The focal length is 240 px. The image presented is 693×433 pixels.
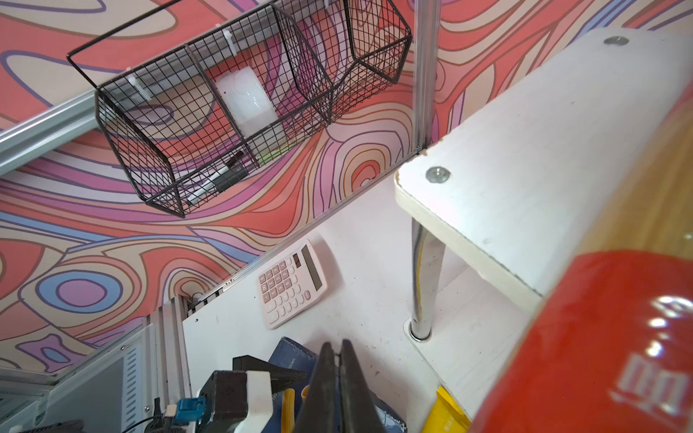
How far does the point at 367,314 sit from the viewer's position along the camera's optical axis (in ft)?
1.434

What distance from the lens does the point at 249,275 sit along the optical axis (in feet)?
1.802

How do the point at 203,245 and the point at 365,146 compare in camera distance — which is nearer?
the point at 203,245

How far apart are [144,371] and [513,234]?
645 mm

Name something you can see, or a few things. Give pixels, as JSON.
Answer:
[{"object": "red bag", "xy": [599, 337]}]

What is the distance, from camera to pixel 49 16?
26.1 cm

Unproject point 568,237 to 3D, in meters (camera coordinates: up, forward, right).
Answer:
(-0.008, 0.096, 0.094)

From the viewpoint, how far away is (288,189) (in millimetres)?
562

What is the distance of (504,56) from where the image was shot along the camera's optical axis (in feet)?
1.379

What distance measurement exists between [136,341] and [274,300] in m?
0.324

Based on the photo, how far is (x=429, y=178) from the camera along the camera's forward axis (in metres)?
0.132

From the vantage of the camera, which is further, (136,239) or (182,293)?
(182,293)

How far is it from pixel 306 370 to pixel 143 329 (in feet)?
1.401

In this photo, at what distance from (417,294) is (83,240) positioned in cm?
52.5

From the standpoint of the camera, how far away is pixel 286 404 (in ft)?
1.072

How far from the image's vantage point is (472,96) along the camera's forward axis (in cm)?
50.7

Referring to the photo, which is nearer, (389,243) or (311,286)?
(311,286)

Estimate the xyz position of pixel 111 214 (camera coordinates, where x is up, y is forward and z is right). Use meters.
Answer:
(0.001, 0.405, -0.369)
